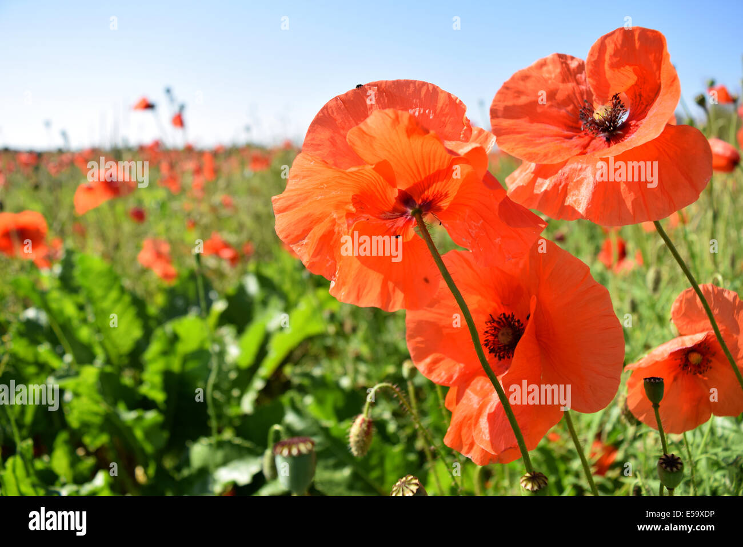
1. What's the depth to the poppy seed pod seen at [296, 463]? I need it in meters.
0.26
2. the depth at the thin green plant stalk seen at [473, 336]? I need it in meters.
0.20
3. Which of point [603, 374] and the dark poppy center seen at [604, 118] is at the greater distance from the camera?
dark poppy center seen at [604, 118]
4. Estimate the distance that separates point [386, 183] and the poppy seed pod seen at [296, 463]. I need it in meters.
0.11
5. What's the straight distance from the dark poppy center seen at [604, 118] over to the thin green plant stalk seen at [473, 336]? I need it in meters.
0.10
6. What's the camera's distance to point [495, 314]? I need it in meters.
0.25
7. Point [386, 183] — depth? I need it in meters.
0.22
